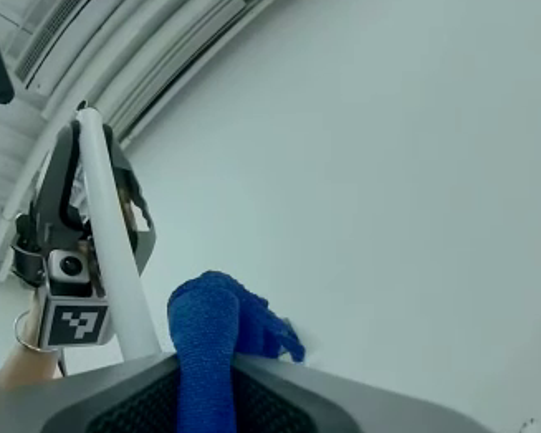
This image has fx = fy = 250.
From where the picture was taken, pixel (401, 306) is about 27 in away.
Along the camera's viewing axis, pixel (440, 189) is 29 in out.
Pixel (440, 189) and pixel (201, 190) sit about 38 in from each other.
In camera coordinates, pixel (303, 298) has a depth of 32 in.
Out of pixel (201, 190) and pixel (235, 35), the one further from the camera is pixel (235, 35).
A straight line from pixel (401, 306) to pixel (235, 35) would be 69 in long.
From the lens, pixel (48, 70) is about 38 in away.
